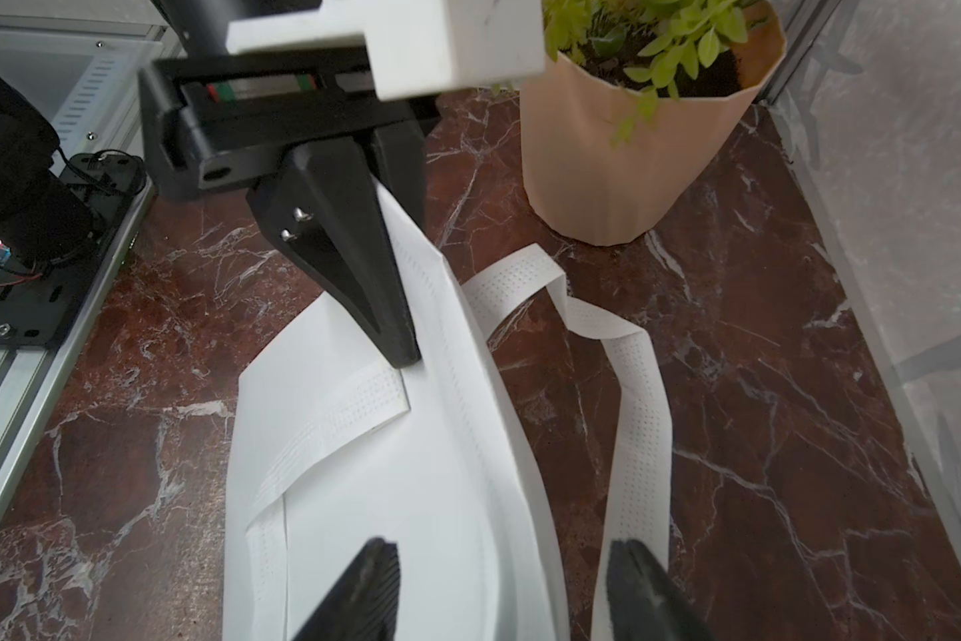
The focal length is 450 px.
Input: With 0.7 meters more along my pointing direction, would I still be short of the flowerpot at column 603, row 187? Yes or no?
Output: no
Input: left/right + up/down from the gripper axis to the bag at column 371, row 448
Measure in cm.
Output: 5.5 centimeters to the left; 4.7 centimeters down
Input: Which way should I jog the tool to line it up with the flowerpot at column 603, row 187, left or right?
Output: right
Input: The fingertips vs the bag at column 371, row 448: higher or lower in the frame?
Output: lower
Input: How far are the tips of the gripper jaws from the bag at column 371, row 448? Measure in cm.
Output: 10.6 centimeters
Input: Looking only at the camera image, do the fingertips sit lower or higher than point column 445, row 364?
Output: lower
